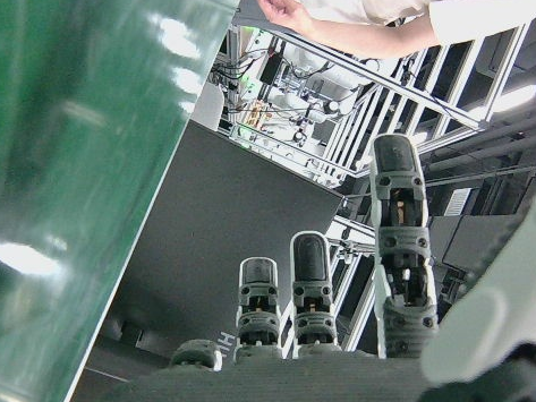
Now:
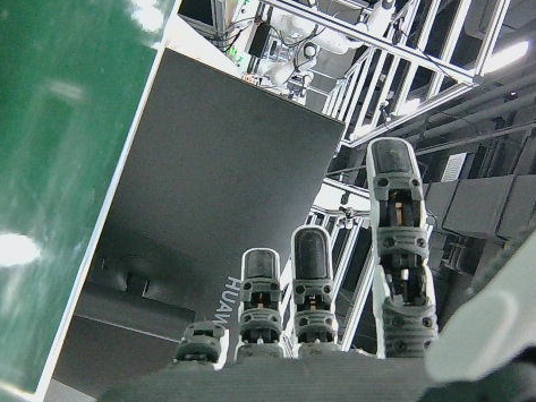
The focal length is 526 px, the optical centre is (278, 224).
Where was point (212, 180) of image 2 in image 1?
[212, 239]
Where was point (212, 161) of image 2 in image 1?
[213, 221]
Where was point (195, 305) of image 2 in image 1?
hidden
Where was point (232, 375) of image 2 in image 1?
on the gripper
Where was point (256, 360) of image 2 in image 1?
on the gripper
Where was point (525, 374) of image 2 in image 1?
on the gripper
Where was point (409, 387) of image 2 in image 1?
on the gripper
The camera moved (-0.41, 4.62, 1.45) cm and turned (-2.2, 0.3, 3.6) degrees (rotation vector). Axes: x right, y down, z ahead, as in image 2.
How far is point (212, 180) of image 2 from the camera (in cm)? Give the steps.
Same point in image 1: (212, 239)
Lens distortion: small
Corrected for the turn = (212, 239) rotated by (2.2, -0.3, -3.6) degrees = (210, 223)
Parallax in y = 223 - 180 = 43 px
Pixels from centre = 223 - 224 = -1 px
Depth = (focal length · move down - pixels from centre · move ahead) / parallax = (526 · 4.62 - (-1) · 1.45) / 43 = (2430.12 - (-1.45)) / 43 = 2431.57 / 43 = 56.5 cm
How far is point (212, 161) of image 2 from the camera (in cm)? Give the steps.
Same point in image 1: (213, 221)
Lens distortion: small
Corrected for the turn = (213, 221) rotated by (2.2, -0.3, -3.6) degrees = (209, 205)
Parallax in y = 205 - 161 = 44 px
Pixels from centre = 205 - 224 = -19 px
Depth = (focal length · move down - pixels from centre · move ahead) / parallax = (526 · 4.62 - (-19) · 1.45) / 44 = (2430.12 - (-27.55)) / 44 = 2457.67 / 44 = 55.9 cm
